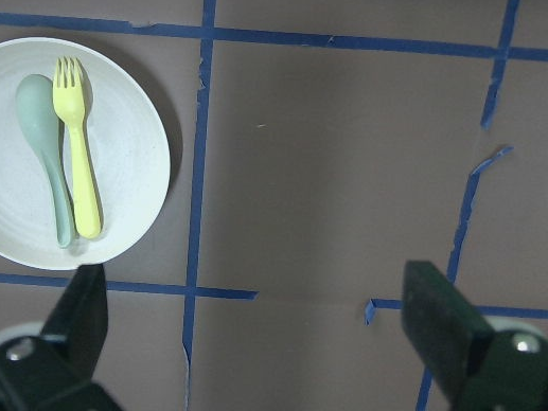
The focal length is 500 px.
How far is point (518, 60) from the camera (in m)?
0.401
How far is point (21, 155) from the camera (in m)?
0.430
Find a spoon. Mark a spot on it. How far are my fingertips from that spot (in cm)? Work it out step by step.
Where the fingertips would meet: at (252, 275), depth ≈ 15.9 cm
Spoon: at (35, 113), depth ≈ 40.3 cm
Forward = object depth - fingertip depth = 40.3 - 15.9 = 24.4 cm
Right of the fingertips ≈ -15.9 cm
Down from the fingertips ≈ -7.2 cm
Straight-line distance = √(forward² + right² + down²) = √(24.4² + (-15.9)² + (-7.2)²) = 30.0 cm
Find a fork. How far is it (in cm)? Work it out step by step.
Pixel: (68, 95)
Edge pixels: (63, 57), (87, 238)
Span in pixels = √((87 - 63)² + (238 - 57)²) = 183 px
Real span ≈ 15.4 cm
Depth = focal length × real span / span in pixels = 500 × 15.4 / 183 = 42.1 cm
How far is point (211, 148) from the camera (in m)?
0.427
